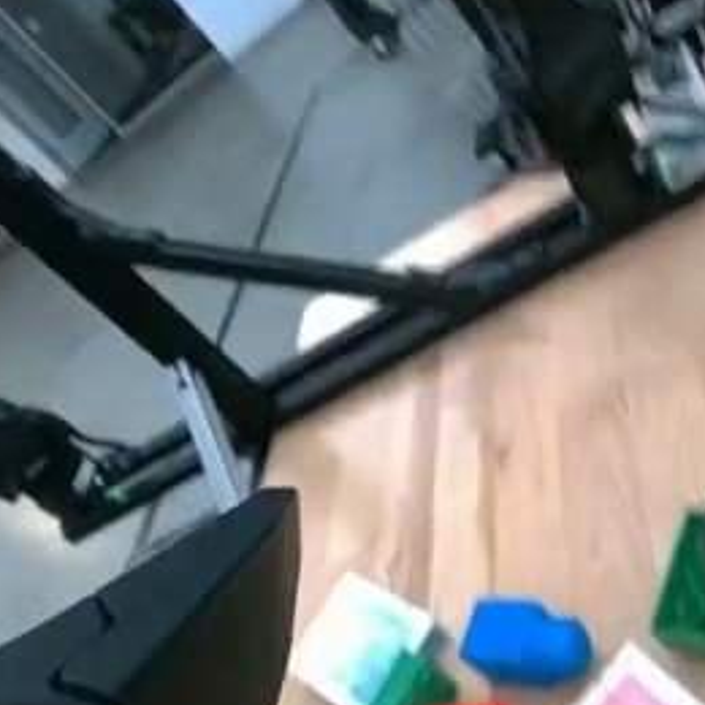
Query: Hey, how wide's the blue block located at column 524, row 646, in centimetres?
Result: approximately 4.0 cm
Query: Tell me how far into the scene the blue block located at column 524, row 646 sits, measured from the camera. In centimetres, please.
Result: approximately 40.8 cm
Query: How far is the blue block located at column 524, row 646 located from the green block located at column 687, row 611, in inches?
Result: approximately 3.0 in
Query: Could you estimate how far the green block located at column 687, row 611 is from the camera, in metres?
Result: approximately 0.376 m
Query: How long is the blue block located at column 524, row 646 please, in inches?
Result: approximately 2.5 in
